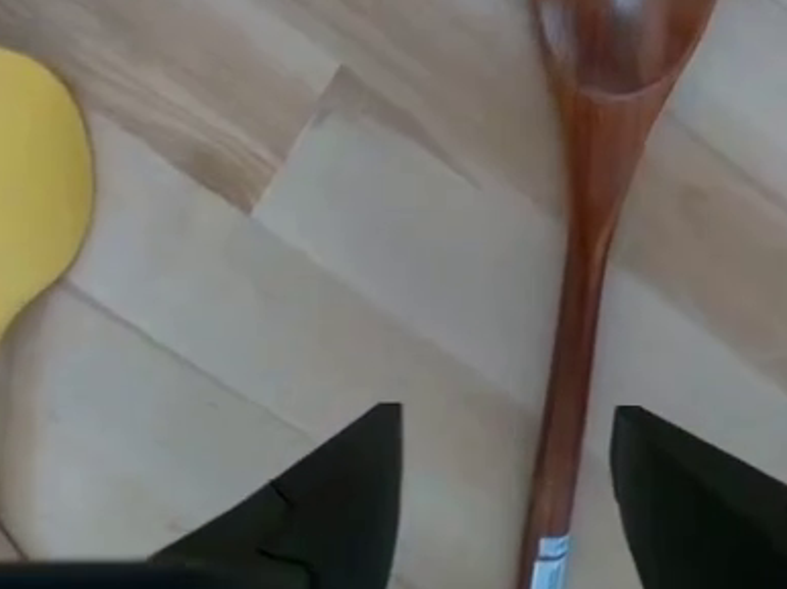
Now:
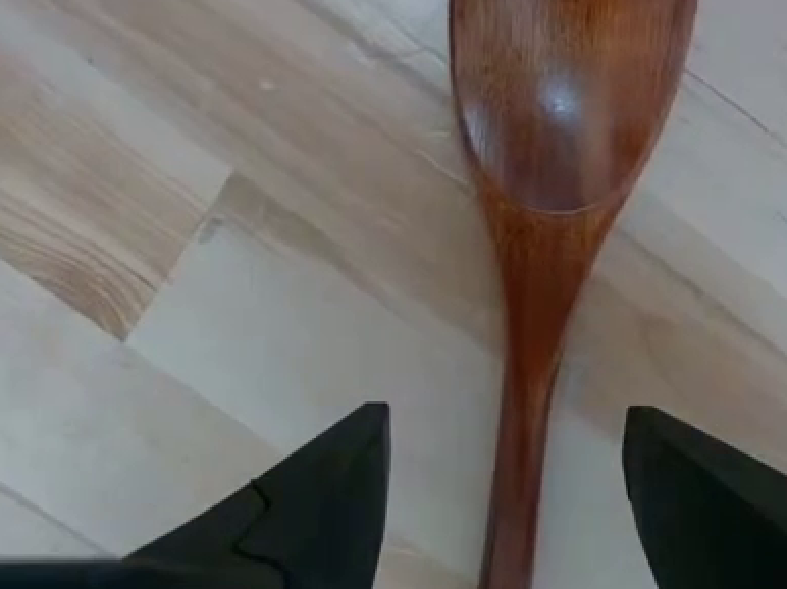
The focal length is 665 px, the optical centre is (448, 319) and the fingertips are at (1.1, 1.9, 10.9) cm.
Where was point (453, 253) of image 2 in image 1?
[525, 133]
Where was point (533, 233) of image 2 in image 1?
[596, 115]
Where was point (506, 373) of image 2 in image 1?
[569, 238]
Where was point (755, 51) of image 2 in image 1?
out of view
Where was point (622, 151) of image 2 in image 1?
[675, 40]
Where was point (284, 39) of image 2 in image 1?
out of view
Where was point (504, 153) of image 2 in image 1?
[574, 45]
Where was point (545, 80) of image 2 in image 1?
out of view
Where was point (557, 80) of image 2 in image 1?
out of view
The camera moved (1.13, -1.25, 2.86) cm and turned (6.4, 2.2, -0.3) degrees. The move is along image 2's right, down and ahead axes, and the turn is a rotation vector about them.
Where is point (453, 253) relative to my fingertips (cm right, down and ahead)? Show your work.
In image 1: (525, 133)
Lens distortion: small
Without the rotation = (525, 133) rotated by (-6.4, -2.2, 0.3) degrees = (498, 212)
Shift in x = 498 − 453 = 45 px
Pixels from centre = 498 − 448 = 50 px
Depth = (focal length × move right − pixels from centre × move ahead) ÷ shift = (665 × 1.13 − 50 × 2.86) ÷ 45 = (751.45 − 143) ÷ 45 = 608.45 ÷ 45 = 13.5 cm
Right of the camera = (x − centre x) × depth ÷ focal length = (453 − 448) × 13.5 ÷ 665 = 0.1 cm
Down from the camera = (y − centre y) × depth ÷ focal length = (253 − 319) × 13.5 ÷ 665 = -1.3 cm
From the fingertips = (right, down, depth) − fingertips = (0.1, -1.3, 13.5) − (1.1, 1.9, 10.9) = (-1.0, -3.2, 2.6) cm
Would the fingertips close on that exact spot? no
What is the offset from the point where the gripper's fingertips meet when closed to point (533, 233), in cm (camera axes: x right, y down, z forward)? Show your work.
In image 1: (596, 115)
Lens distortion: small
Without the rotation = (596, 115) rotated by (-6.4, -2.2, 0.3) degrees = (567, 196)
Shift in y = 196 − 233 = -37 px
Pixels from centre = 196 − 319 = -123 px
Depth = (focal length × move down − pixels from centre × move ahead) ÷ shift = (665 × (-1.25) − (-123) × 2.86) ÷ (-37) = (-831.25 − (-351.78)) ÷ (-37) = -479.47 ÷ (-37) = 13.0 cm
Right of the camera = (x − centre x) × depth ÷ focal length = (533 − 448) × 13.0 ÷ 665 = 1.7 cm
Down from the camera = (y − centre y) × depth ÷ focal length = (233 − 319) × 13.0 ÷ 665 = -1.7 cm
From the fingertips = (right, down, depth) − fingertips = (1.7, -1.7, 13.0) − (1.1, 1.9, 10.9) = (0.6, -3.6, 2.1) cm
Would the fingertips close on that exact spot? no
